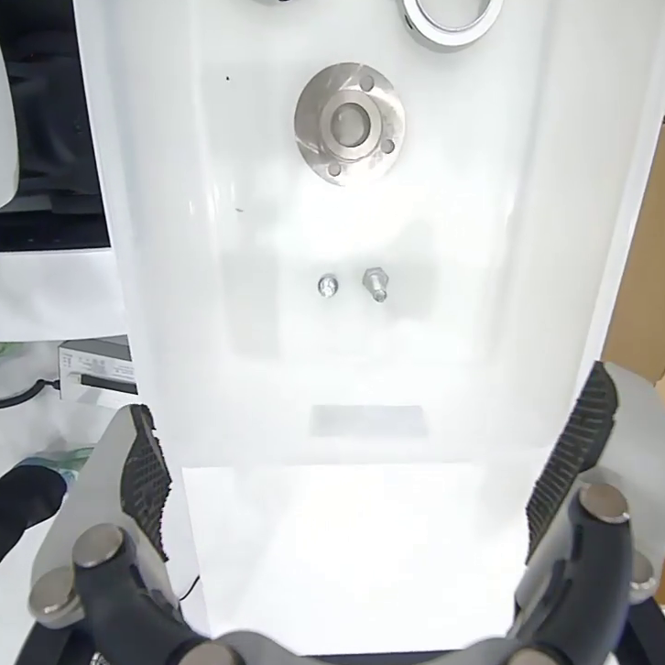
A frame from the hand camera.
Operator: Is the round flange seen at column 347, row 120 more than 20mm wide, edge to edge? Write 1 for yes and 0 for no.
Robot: 1
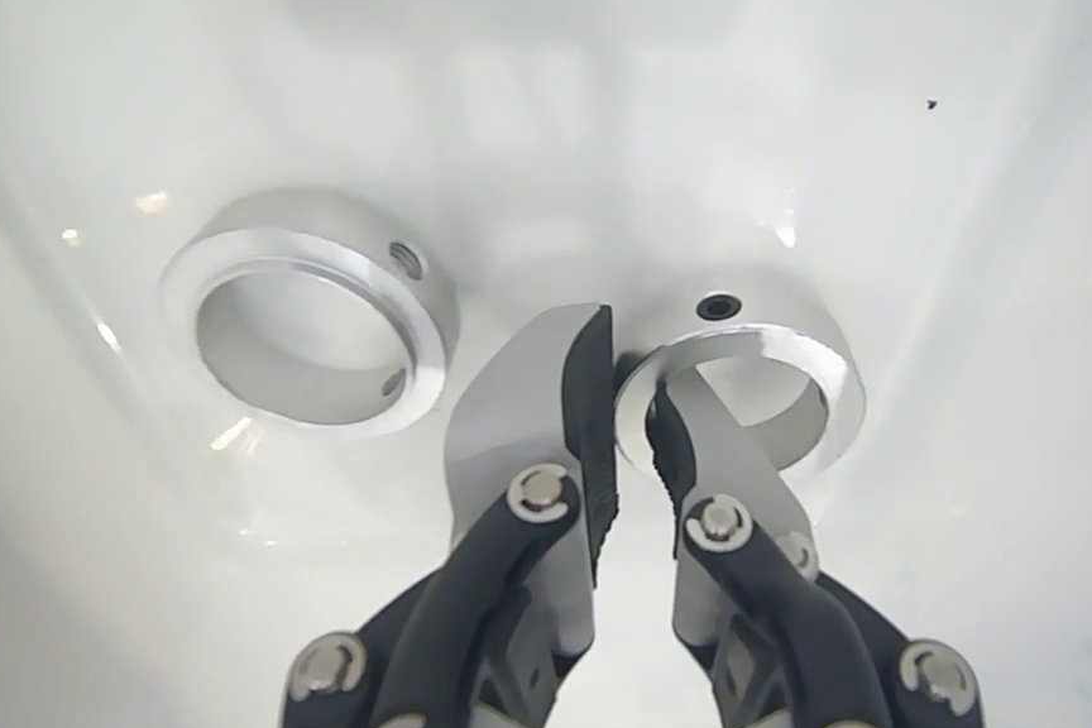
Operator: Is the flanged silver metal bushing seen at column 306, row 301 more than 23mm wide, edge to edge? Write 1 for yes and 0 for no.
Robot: 1
